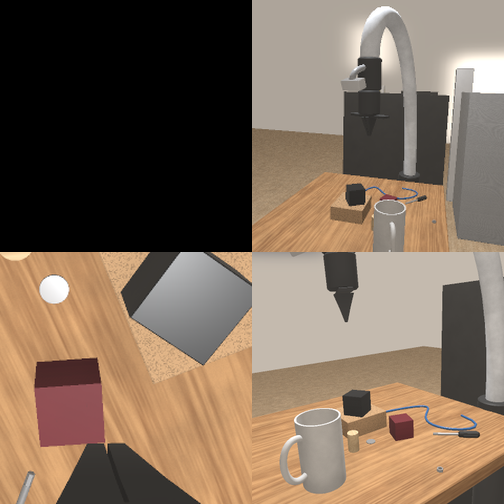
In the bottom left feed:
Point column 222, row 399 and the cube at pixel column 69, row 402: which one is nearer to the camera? The cube at pixel column 69, row 402.
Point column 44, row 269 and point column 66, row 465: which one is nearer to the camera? Point column 44, row 269.
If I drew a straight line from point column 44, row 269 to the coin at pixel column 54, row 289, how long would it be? 1.4 cm.
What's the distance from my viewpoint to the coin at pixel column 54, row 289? 36.7 cm.
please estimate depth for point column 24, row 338 38.1 cm.
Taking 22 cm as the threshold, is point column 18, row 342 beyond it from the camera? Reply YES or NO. YES.
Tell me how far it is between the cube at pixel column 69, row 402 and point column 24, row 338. 5.6 cm.
